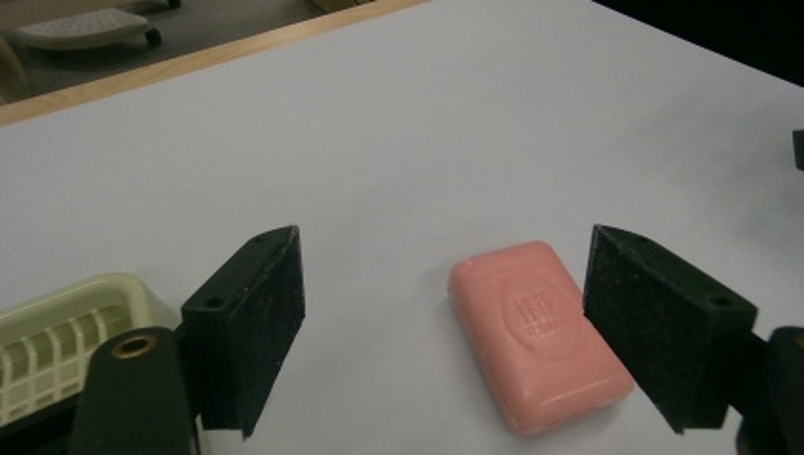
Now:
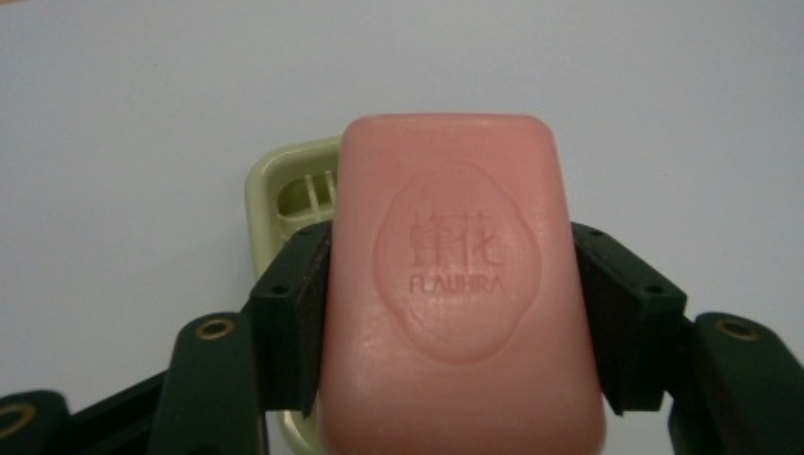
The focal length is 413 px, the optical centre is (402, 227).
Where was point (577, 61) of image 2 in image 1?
[337, 164]
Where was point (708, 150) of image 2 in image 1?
[449, 229]
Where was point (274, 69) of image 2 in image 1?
[27, 224]
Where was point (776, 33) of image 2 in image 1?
[518, 108]
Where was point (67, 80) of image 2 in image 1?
out of view
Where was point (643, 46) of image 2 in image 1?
[401, 138]
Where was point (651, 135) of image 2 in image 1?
[397, 224]
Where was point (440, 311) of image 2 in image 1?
moved
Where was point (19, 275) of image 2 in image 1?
out of view
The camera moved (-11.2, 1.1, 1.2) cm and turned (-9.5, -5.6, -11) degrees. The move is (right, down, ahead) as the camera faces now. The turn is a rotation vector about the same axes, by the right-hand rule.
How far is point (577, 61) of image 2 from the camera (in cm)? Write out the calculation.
Match in image 1: (337, 164)
Lens distortion: small
Corrected for the turn = (337, 164) rotated by (9.5, 5.6, 11) degrees = (396, 85)
Disparity in x = 396 - 577 = -181 px
Pixels from centre = 396 - 402 = -6 px
Depth = (focal length · move right - pixels from centre · move ahead) / disparity = (413 · (-11.2) - (-6) · 1.2) / (-181) = (-4625.6 - (-7.2)) / (-181) = -4618.4 / (-181) = 25.5 cm
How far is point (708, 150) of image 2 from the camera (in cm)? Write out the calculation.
Match in image 1: (449, 229)
Lens distortion: small
Corrected for the turn = (449, 229) rotated by (9.5, 5.6, 11) degrees = (496, 173)
Disparity in x = 496 - 708 = -212 px
Pixels from centre = 496 - 402 = 94 px
Depth = (focal length · move right - pixels from centre · move ahead) / disparity = (413 · (-11.2) - 94 · 1.2) / (-212) = (-4625.6 - 112.8) / (-212) = -4738.4 / (-212) = 22.4 cm
